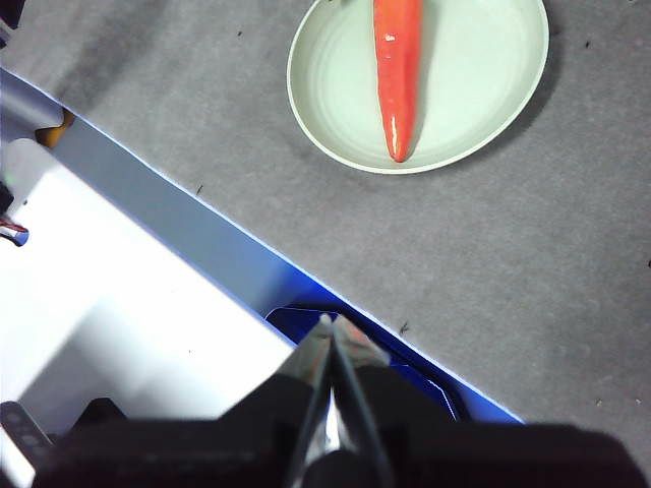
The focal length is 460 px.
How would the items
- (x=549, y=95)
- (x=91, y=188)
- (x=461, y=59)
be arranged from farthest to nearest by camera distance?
(x=91, y=188) > (x=461, y=59) > (x=549, y=95)

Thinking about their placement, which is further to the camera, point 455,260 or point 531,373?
point 455,260

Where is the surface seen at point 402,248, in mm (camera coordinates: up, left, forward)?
(-5, -51, 344)

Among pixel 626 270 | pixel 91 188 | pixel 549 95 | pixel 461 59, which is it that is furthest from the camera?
pixel 91 188

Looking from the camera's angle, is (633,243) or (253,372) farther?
(253,372)

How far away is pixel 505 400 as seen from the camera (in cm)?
29.8

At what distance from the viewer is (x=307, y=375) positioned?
0.10 meters

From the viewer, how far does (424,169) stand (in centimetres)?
33.5

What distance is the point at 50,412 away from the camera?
1.323ft

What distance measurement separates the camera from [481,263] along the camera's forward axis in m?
0.32

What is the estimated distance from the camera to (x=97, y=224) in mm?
434

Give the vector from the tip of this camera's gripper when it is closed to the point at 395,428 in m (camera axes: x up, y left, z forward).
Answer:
(-0.001, -0.009, -0.066)

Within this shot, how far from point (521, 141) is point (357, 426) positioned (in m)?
0.30

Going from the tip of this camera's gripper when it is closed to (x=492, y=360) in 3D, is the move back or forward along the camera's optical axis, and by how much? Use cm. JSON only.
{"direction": "forward", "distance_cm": 17.2}

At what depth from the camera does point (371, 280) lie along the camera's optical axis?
0.34 meters

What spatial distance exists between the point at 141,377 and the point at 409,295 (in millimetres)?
232

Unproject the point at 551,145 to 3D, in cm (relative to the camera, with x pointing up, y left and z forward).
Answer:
(6.9, -15.5, 32.8)

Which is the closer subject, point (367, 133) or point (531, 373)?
point (531, 373)

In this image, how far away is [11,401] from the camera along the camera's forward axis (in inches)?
15.12

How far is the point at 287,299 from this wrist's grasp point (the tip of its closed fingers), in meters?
1.03

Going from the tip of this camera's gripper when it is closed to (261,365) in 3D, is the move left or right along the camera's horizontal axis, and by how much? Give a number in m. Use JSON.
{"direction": "left", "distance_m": 0.055}

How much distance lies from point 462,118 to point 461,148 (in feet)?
0.10

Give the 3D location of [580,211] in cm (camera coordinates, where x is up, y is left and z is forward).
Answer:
(2.1, -16.6, 31.1)

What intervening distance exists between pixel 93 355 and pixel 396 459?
407mm

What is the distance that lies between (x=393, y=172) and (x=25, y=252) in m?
0.37

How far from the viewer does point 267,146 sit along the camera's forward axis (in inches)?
15.76

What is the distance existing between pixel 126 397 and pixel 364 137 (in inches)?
11.45
